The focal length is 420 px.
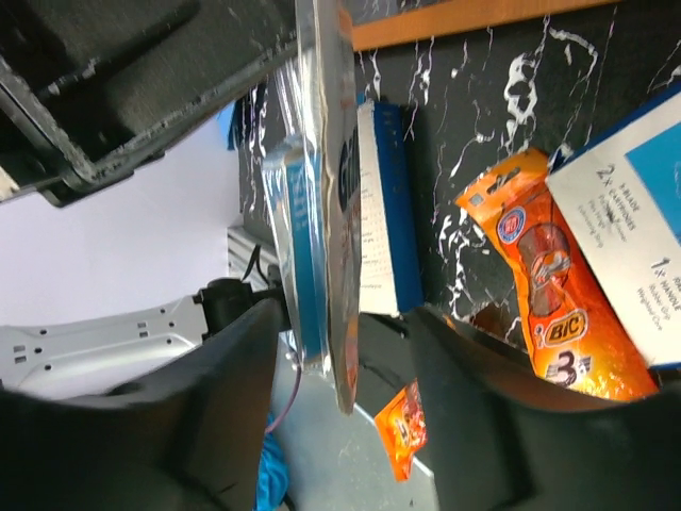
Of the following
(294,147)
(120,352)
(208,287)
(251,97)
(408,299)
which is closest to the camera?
(294,147)

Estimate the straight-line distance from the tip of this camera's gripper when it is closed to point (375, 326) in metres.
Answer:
0.309

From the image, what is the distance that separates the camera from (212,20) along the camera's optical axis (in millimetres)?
112

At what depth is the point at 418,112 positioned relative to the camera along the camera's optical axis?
0.361 m

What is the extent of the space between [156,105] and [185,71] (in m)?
0.013

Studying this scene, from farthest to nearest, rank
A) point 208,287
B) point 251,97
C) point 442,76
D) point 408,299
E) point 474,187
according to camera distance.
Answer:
1. point 251,97
2. point 208,287
3. point 408,299
4. point 442,76
5. point 474,187

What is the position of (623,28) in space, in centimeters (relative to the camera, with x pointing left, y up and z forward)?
(-15.3, 12.7, 22.6)

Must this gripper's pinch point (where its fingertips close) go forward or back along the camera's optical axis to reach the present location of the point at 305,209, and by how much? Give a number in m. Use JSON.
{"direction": "back", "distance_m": 0.042}

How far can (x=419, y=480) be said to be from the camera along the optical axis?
1.371 ft

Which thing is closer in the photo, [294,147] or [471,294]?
[294,147]

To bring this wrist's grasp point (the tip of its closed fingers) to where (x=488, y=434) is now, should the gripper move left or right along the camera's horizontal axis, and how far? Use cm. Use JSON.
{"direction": "right", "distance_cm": 2.4}

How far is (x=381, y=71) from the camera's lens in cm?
39.4

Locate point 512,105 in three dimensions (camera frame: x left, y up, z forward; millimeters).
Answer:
(-116, 107, 287)

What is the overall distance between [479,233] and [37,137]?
285 millimetres

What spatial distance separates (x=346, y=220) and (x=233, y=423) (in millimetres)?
58

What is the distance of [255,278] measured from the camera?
702 mm

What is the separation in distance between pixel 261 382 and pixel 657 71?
0.823 feet

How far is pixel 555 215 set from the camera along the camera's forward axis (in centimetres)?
24.4

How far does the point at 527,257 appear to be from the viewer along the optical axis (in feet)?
0.854

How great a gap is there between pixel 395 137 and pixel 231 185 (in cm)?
49.4

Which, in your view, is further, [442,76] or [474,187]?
[442,76]

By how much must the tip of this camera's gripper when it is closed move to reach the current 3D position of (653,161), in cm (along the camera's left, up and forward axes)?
(-14.2, 6.4, 3.8)

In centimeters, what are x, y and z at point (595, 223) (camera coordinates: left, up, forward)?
(-13.0, 1.9, 21.5)

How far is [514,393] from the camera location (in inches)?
2.83

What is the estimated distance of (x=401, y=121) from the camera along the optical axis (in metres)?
0.379

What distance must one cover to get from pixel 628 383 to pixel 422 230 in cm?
20.4

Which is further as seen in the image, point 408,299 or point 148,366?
point 148,366
